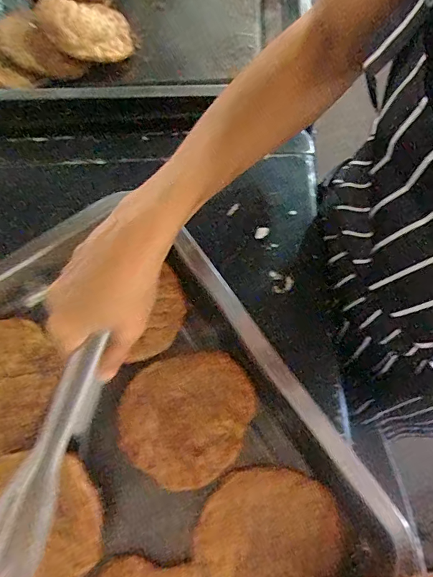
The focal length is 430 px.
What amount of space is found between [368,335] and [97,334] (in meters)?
0.24

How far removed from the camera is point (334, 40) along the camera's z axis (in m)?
0.28

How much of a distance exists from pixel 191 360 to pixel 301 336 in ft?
0.35

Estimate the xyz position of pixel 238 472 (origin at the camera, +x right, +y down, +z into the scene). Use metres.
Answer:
(0.020, 0.148, 0.361)

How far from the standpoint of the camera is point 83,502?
0.34 meters

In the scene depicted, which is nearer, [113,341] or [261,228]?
[113,341]

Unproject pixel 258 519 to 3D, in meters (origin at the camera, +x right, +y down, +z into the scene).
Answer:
(0.035, 0.180, 0.349)

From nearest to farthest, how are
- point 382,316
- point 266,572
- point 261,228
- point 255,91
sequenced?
point 255,91 → point 266,572 → point 382,316 → point 261,228

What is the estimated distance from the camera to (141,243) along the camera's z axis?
0.27 metres

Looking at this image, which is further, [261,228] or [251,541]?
[261,228]

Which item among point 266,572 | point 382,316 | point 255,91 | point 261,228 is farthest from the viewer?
point 261,228

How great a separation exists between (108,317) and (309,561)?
0.24 meters

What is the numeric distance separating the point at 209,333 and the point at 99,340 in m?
0.12

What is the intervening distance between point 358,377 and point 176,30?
1.574 ft

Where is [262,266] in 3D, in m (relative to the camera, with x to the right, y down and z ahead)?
(0.047, -0.023, 0.420)

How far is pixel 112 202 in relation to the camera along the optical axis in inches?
15.68

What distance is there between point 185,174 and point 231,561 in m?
0.29

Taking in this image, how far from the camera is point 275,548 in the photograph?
344 mm

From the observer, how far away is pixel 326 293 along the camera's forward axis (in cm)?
41.0

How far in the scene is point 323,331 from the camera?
15.96 inches

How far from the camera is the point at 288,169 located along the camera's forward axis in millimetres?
450

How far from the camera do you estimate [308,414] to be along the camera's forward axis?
1.273 feet
